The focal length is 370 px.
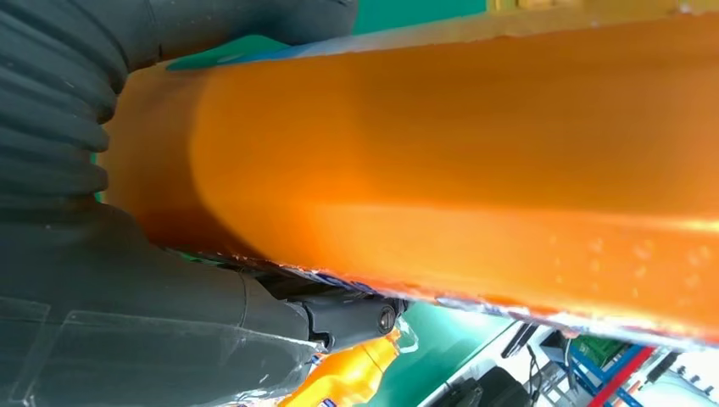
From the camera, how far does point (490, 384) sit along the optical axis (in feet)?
2.740

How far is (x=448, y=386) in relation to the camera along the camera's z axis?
2.456 feet

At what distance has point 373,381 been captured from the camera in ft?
1.316

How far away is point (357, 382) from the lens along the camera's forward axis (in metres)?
0.391

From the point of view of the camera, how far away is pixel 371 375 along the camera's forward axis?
1.314ft

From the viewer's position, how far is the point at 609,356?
7.596 feet
